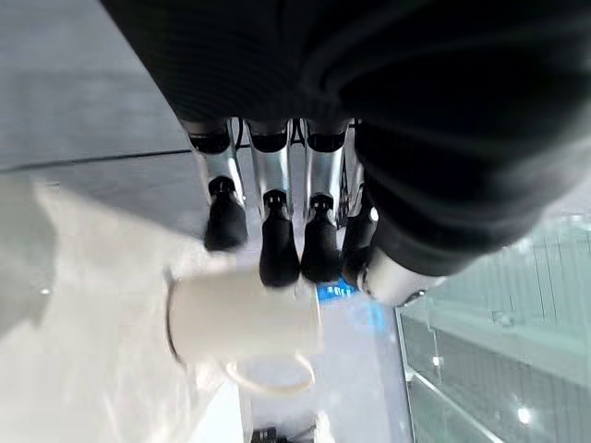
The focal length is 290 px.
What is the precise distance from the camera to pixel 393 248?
7.3cm

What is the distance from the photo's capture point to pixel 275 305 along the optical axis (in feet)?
0.824

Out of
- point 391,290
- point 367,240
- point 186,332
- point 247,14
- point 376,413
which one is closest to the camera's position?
point 247,14

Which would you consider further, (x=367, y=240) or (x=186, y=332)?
(x=186, y=332)

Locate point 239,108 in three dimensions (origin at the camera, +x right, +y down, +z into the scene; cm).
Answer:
(-1.4, -3.1, 6.8)

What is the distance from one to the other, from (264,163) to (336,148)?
0.034m

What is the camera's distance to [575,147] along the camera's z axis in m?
0.041

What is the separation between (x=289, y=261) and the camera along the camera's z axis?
12.6cm

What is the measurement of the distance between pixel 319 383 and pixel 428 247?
574mm

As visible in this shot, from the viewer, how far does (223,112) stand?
7.0 centimetres

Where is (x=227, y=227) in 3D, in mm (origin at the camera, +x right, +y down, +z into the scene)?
(-30, -5, 119)

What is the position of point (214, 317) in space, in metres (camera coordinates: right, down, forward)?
(-0.073, 0.066, 0.246)

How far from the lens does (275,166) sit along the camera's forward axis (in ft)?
0.436

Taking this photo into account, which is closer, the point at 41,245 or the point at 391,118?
the point at 391,118

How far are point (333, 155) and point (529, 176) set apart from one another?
0.081 m

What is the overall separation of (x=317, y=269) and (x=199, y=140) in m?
0.069

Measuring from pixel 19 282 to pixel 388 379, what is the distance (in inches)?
24.29

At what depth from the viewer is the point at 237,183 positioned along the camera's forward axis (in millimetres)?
139

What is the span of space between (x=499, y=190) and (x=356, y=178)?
0.077m

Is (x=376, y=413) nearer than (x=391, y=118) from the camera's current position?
No

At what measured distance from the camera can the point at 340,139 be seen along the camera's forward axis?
0.371 ft

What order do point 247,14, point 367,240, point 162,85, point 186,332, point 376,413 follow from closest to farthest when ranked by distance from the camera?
point 247,14 → point 162,85 → point 367,240 → point 186,332 → point 376,413

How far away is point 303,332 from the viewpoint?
0.817 ft
